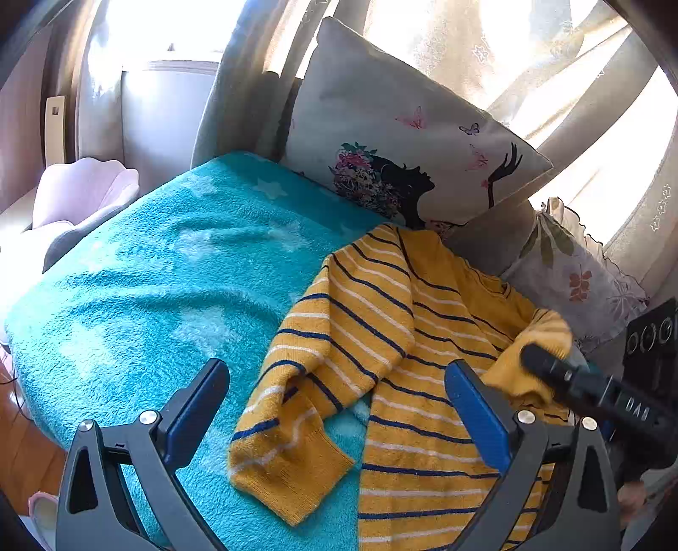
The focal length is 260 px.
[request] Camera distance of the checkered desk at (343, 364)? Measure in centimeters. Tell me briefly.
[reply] The camera can't see the checkered desk from here.
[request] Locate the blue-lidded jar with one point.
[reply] No blue-lidded jar in view, so I can't say.
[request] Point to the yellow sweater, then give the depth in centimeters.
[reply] (424, 339), 28.6 cm
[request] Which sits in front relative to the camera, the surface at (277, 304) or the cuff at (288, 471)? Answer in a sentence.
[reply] Out of the surface at (277, 304) and the cuff at (288, 471), closest to the camera is the cuff at (288, 471).
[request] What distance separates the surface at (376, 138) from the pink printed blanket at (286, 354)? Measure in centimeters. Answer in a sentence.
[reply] I don't see any pink printed blanket in this image.
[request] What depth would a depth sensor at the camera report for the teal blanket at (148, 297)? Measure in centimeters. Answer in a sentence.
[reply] From where the picture was taken, the teal blanket at (148, 297) is about 19.0 cm away.
